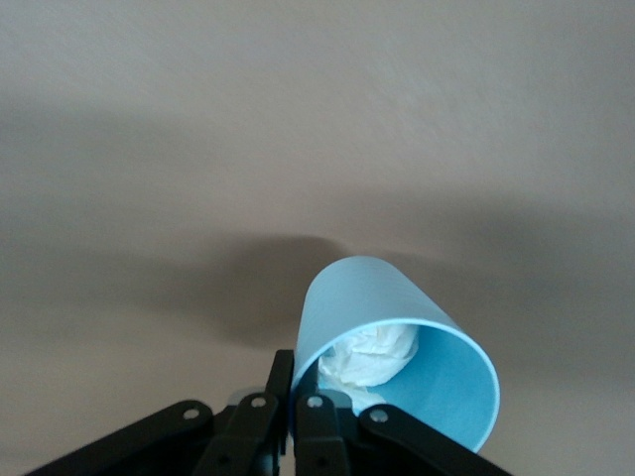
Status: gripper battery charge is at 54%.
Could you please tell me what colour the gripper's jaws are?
Black
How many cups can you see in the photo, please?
One
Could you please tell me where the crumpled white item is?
Inside the cup
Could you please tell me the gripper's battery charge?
The gripper's battery charge is at 54%.
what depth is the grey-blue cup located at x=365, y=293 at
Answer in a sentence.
I'd estimate 156 millimeters.
